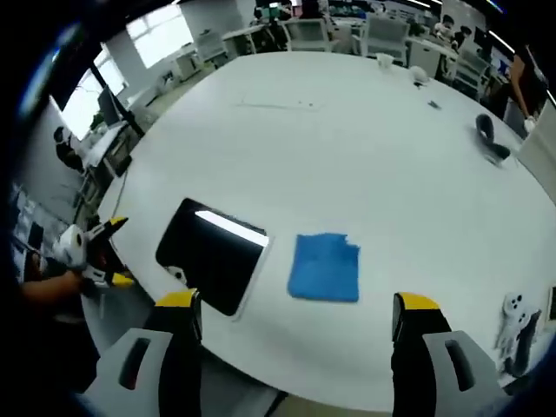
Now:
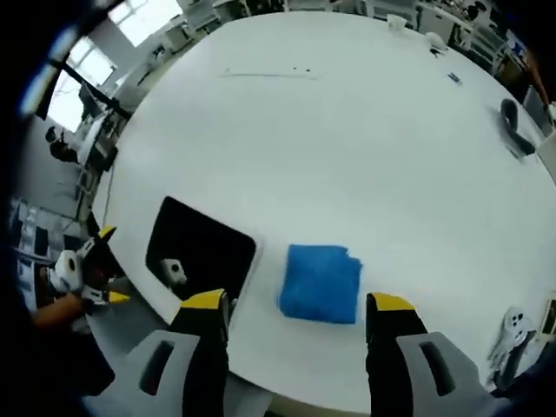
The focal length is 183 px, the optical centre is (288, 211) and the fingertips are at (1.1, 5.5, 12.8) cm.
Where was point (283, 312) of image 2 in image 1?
[291, 293]
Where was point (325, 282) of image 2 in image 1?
[328, 266]
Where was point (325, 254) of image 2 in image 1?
[328, 241]
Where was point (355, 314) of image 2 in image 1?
[357, 293]
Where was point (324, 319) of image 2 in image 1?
[328, 298]
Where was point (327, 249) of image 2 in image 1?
[329, 237]
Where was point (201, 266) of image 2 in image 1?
[212, 258]
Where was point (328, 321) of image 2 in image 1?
[332, 300]
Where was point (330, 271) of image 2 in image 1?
[332, 256]
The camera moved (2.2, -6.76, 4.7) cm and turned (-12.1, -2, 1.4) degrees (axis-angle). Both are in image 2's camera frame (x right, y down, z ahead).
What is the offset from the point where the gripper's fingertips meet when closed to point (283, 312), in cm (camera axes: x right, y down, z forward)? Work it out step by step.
Same point in image 1: (291, 293)
Lens distortion: significant, but it mostly cancels in the depth
Corrected for the turn = (291, 293) rotated by (12.1, 2, -1.4) degrees = (298, 250)
Shift in y = 250 - 312 = -62 px
Pixels from centre = 250 - 211 = 39 px
Depth = (focal length * move down - pixels from centre * move ahead) / shift = (183 * (-6.76) - 39 * 4.7) / (-62) = (-1237.08 - 183.3) / (-62) = -1420.38 / (-62) = 22.9 cm
Right of the camera: about -0.7 cm
Down from the camera: about 14.1 cm
From the fingertips = (right, down, depth) - fingertips = (-0.7, 14.1, 22.9) - (1.1, 5.5, 12.8) = (-1.8, 8.6, 10.1) cm
Would the fingertips close on that exact spot? no
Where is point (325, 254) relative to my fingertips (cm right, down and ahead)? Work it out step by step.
Same point in image 1: (328, 241)
Lens distortion: small
Corrected for the turn = (328, 241) rotated by (12.1, 2, -1.4) degrees = (335, 201)
Shift in y = 201 - 254 = -53 px
Pixels from centre = 201 - 211 = -10 px
Depth = (focal length * move down - pixels from centre * move ahead) / shift = (183 * (-6.76) - (-10) * 4.7) / (-53) = (-1237.08 - (-47)) / (-53) = -1190.08 / (-53) = 22.5 cm
Right of the camera = (x - centre x) * depth / focal length = (325 - 288) * 22.5 / 183 = 4.5 cm
Down from the camera = (y - centre y) * depth / focal length = (254 - 211) * 22.5 / 183 = 5.3 cm
From the fingertips = (right, down, depth) - fingertips = (4.5, 5.3, 22.5) - (1.1, 5.5, 12.8) = (3.4, -0.2, 9.7) cm
Would the fingertips close on that exact spot? no
